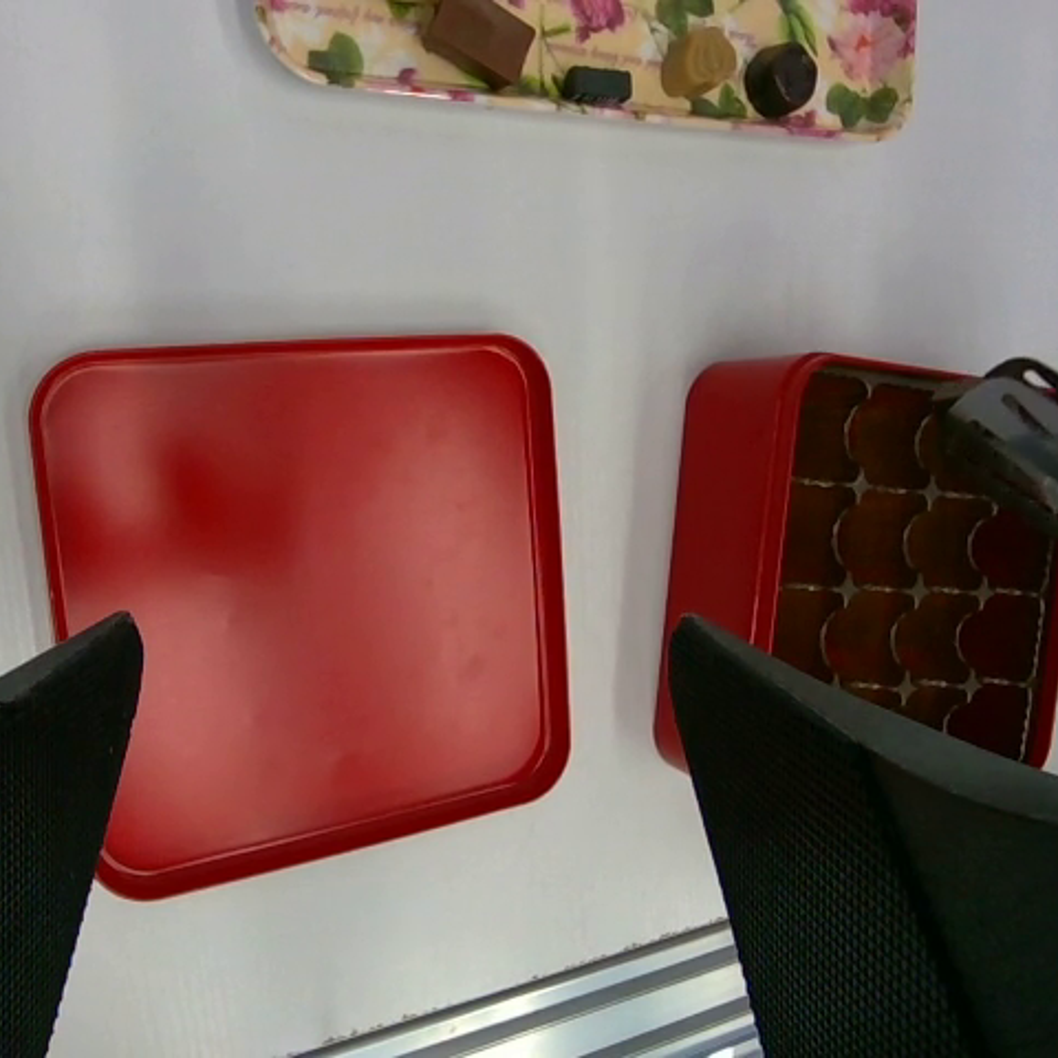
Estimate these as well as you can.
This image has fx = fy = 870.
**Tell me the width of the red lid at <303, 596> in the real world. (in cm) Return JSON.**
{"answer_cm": 19.0}

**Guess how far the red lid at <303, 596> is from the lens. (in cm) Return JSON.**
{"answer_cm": 31.2}

